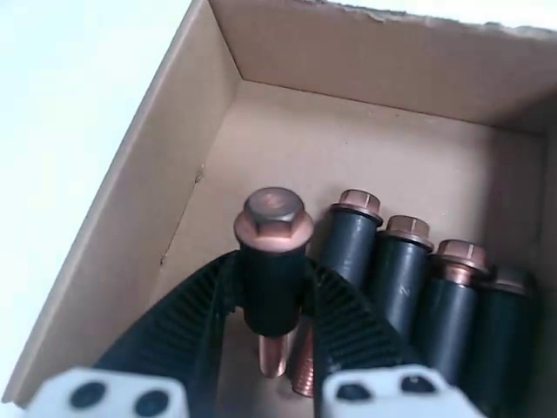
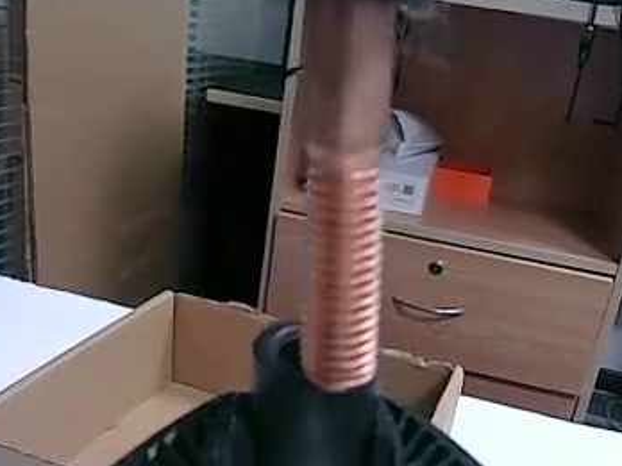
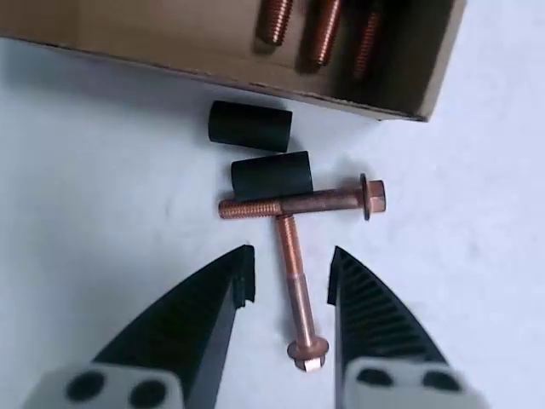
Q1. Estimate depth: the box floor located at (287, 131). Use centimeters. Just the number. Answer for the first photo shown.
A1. 20.2

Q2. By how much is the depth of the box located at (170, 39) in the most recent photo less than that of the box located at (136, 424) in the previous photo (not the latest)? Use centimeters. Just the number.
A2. 19.9

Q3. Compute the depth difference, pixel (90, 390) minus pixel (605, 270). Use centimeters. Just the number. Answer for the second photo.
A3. -79.7

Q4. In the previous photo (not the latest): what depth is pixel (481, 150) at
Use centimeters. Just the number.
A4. 145.9

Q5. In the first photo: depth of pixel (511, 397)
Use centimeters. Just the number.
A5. 12.9

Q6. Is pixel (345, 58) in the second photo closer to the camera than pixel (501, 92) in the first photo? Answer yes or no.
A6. yes

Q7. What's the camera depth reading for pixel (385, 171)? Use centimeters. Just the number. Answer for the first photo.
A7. 18.5

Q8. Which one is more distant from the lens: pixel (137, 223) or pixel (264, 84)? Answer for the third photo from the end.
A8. pixel (264, 84)

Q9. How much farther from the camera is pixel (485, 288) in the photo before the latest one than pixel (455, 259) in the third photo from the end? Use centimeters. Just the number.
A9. 106.9

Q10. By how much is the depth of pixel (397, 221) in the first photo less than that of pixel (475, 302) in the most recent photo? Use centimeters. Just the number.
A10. 3.2

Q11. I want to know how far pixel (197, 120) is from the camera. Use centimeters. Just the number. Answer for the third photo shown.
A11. 17.0

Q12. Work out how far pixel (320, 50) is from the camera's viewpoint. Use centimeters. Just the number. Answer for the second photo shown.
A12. 11.1

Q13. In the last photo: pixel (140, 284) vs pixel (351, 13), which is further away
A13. pixel (140, 284)

